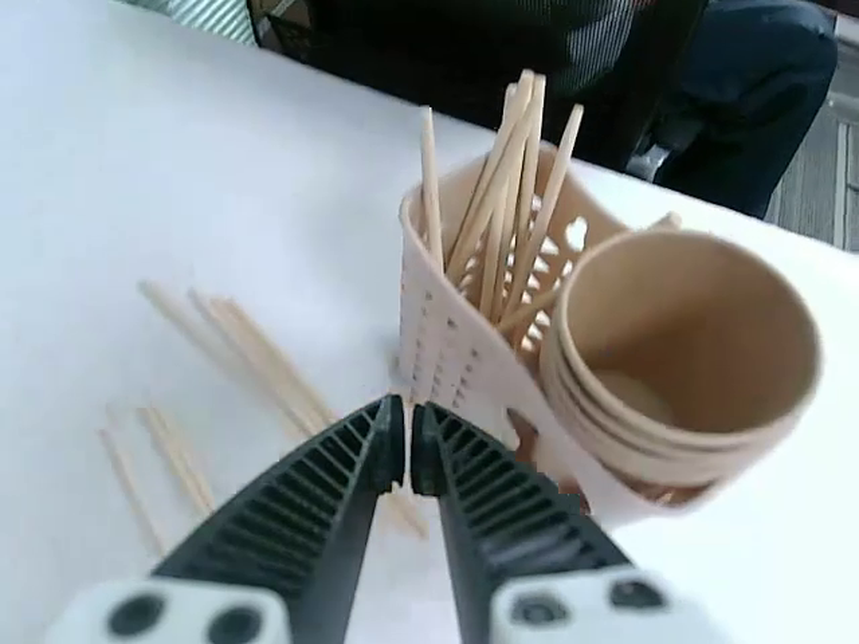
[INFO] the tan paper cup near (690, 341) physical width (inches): 2.9
